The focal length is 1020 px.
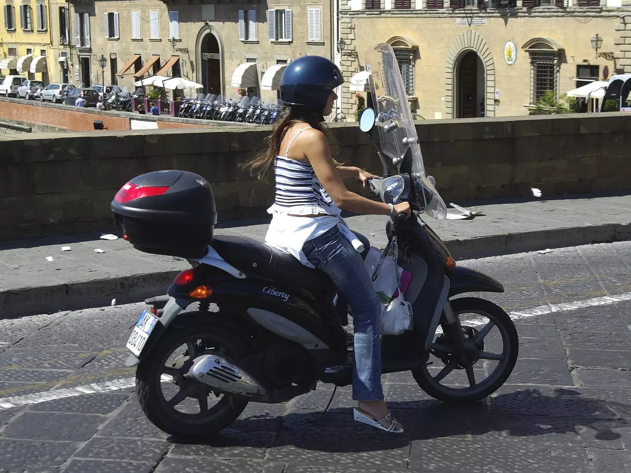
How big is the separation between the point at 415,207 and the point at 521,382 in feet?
4.02

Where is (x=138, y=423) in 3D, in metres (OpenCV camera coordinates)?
(-0.75, 0.80, 4.35)

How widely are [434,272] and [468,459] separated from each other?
0.82m

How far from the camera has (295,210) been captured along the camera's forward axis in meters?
4.04

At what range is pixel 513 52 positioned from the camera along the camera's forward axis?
37929 mm

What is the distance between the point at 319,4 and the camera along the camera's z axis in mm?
48282

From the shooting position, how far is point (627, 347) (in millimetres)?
5607

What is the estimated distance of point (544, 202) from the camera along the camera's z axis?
1098cm

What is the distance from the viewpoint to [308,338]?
13.7 ft

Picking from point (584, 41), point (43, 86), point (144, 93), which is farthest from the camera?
point (43, 86)

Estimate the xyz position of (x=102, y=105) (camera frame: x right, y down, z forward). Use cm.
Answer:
(-1003, -617, 4794)

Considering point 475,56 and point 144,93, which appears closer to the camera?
point 475,56

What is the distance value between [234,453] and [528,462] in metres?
1.15

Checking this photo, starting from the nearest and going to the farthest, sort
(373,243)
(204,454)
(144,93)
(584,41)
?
(204,454) < (373,243) < (584,41) < (144,93)

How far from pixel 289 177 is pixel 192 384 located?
0.91m

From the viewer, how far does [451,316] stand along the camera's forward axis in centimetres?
454

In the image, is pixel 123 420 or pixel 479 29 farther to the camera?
pixel 479 29

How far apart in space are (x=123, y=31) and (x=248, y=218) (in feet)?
186

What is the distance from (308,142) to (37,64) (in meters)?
72.3

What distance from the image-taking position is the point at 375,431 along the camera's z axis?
14.2 ft

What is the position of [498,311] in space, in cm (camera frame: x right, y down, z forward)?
(83, 34, 463)

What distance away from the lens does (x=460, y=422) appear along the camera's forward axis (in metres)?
4.44

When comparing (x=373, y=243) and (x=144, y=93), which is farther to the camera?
(x=144, y=93)
